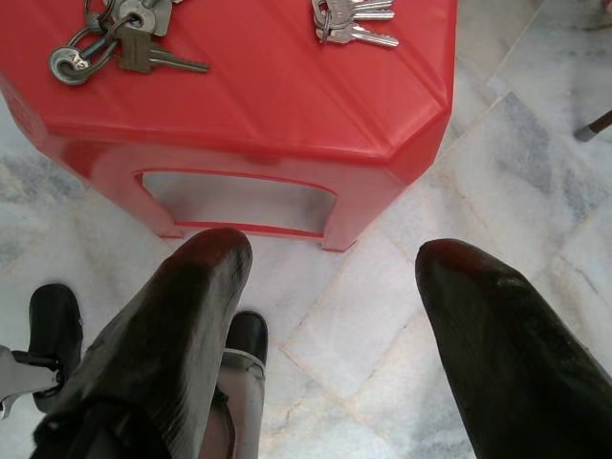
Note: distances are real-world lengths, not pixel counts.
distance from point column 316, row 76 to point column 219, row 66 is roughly 6 cm
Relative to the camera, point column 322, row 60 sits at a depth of 23 cm.
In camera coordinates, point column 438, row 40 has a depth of 24 cm.
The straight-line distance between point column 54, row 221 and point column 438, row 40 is 64 cm.
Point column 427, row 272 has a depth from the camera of 11 cm.
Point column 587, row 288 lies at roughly 71 cm from the camera.
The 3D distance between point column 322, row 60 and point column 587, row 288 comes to 74 cm.
